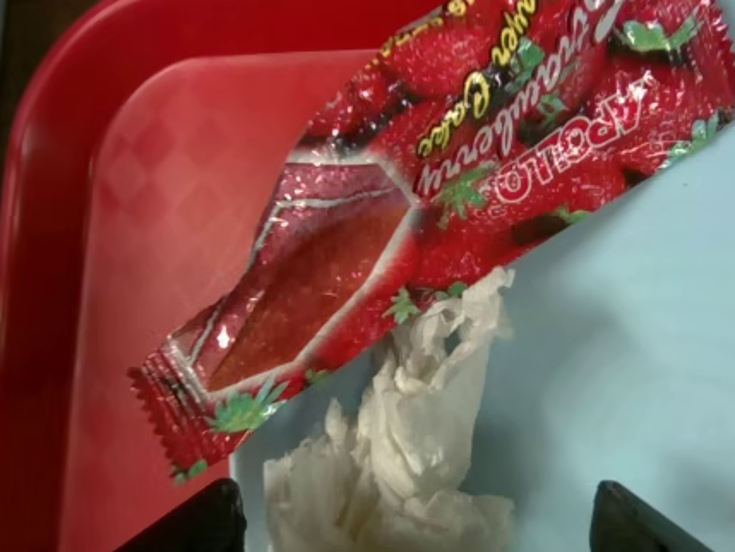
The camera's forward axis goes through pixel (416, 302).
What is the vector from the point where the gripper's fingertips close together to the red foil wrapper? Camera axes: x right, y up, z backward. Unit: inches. (0.9, 2.9, -0.3)
